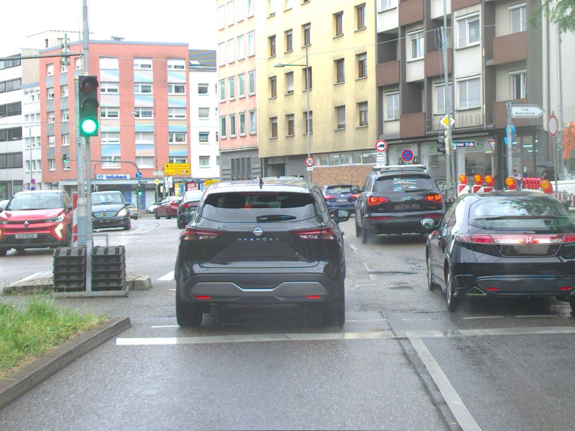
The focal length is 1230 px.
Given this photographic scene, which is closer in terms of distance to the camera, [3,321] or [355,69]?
[3,321]

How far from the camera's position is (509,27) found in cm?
5626

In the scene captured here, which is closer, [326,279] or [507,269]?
[326,279]

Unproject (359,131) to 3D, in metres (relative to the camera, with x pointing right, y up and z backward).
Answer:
(4.20, 4.87, -71.96)

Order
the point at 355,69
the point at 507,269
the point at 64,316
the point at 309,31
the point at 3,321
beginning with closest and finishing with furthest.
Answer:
the point at 3,321, the point at 64,316, the point at 507,269, the point at 355,69, the point at 309,31

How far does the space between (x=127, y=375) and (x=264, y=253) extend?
2.76m

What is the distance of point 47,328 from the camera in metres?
11.4

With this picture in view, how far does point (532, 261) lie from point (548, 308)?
567 millimetres

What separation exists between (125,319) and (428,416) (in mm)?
5722

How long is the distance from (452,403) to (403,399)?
426mm

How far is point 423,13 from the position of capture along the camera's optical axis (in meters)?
63.0

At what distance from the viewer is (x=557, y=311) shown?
48.1ft

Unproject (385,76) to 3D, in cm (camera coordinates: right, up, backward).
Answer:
(541, 765, -6821)

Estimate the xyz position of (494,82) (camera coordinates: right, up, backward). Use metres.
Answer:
(9.52, 6.09, -56.67)

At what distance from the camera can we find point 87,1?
17106 mm

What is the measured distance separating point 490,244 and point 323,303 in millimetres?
2705

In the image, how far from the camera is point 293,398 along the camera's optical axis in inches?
355

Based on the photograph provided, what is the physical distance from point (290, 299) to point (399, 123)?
55350mm

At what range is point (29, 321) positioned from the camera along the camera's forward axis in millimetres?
11711

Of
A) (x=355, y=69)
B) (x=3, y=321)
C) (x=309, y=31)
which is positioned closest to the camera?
(x=3, y=321)

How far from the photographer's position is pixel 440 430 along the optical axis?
7939mm

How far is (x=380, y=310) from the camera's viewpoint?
15.2m

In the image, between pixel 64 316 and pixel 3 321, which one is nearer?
pixel 3 321
